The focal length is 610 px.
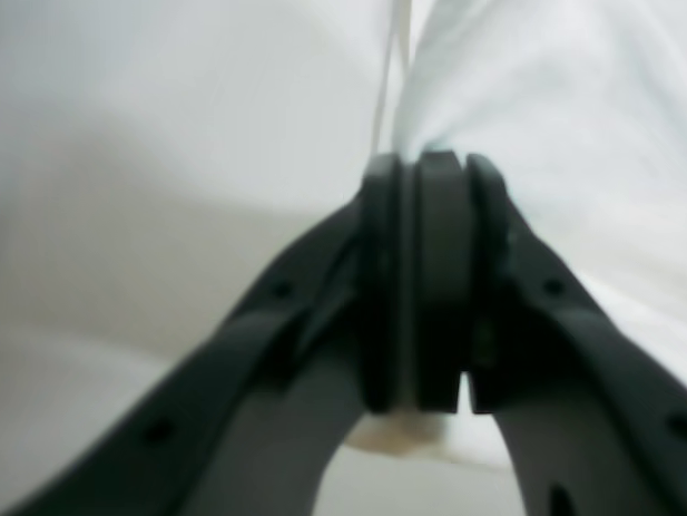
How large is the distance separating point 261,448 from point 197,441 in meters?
0.01

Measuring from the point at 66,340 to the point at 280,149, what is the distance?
0.15 metres

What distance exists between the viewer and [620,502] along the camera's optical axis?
0.06m

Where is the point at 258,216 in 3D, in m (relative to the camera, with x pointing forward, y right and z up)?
(0.314, -0.041, 0.021)

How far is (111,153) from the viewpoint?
1.157ft

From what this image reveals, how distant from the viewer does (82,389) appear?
1.110 feet

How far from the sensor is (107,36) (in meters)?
0.37

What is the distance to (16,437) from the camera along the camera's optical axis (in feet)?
1.15

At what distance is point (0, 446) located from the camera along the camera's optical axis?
353 millimetres

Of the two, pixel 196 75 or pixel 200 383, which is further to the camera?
pixel 196 75

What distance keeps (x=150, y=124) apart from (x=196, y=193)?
0.05 meters

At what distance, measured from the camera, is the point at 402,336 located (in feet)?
0.32

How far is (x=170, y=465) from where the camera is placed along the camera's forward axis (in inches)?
2.44

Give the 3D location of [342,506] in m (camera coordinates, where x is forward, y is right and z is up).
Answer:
(0.286, 0.001, -0.114)

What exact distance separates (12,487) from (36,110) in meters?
0.21

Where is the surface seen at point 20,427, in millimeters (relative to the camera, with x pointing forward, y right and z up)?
(350, -168, -89)

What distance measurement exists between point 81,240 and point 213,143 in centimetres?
9.2

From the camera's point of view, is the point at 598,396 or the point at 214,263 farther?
the point at 214,263

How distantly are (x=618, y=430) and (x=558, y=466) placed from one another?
0.066 feet

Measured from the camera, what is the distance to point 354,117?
302mm

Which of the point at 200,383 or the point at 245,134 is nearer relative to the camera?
the point at 200,383
